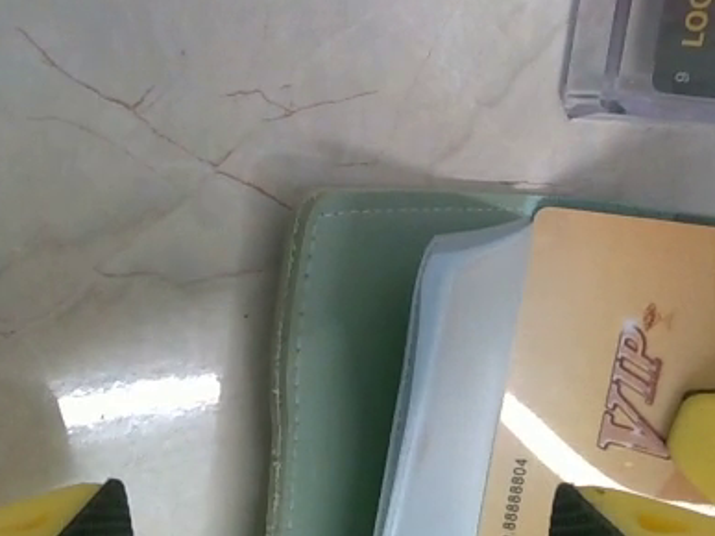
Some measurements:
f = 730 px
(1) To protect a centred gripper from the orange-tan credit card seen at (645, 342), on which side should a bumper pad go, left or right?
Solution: Right.
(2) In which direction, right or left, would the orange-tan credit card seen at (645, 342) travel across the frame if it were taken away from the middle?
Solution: Right.
